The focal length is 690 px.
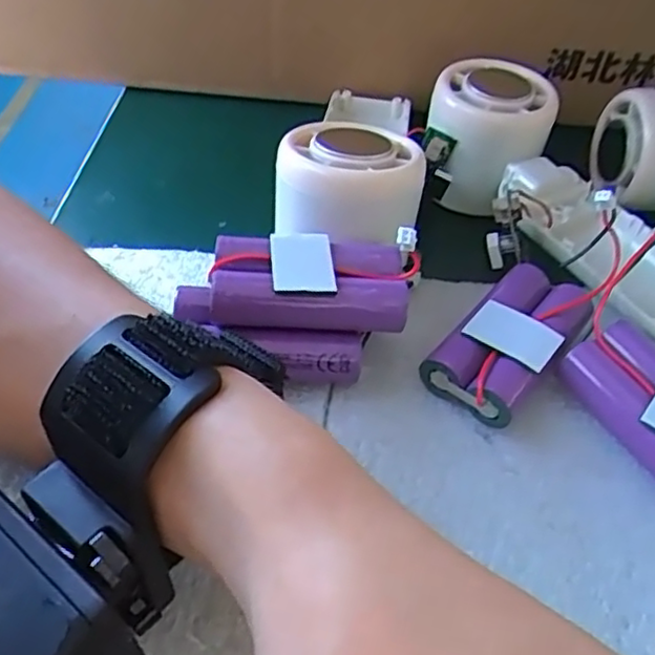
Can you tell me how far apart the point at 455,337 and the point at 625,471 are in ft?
0.234

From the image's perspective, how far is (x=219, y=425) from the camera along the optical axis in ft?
0.475

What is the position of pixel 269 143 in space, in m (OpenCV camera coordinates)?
(-0.030, -0.095, 0.359)

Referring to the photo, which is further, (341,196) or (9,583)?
(341,196)

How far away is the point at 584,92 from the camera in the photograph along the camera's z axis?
387 mm

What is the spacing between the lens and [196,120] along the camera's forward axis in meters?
0.387

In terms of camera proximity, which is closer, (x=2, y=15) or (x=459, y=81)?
(x=459, y=81)

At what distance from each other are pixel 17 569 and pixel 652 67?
1.249 feet

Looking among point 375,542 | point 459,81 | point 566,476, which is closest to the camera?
point 375,542

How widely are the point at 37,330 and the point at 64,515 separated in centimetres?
4.8

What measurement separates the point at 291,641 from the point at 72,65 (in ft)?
1.164

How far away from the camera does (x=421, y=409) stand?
0.246 meters

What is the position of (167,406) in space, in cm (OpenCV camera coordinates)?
(-3.4, 1.7, 14.9)

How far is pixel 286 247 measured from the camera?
24.0cm

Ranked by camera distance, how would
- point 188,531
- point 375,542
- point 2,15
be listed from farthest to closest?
point 2,15 > point 188,531 > point 375,542

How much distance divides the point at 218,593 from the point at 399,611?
92 mm

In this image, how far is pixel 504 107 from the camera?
0.306 metres

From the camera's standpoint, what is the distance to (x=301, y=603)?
0.118 meters

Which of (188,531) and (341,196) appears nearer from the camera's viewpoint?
(188,531)

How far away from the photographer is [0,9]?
0.360 m

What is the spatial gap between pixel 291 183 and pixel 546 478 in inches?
5.31

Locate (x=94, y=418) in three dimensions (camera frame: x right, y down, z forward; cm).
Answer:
(-5.1, 2.0, 15.1)

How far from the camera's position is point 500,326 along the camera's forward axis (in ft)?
0.806
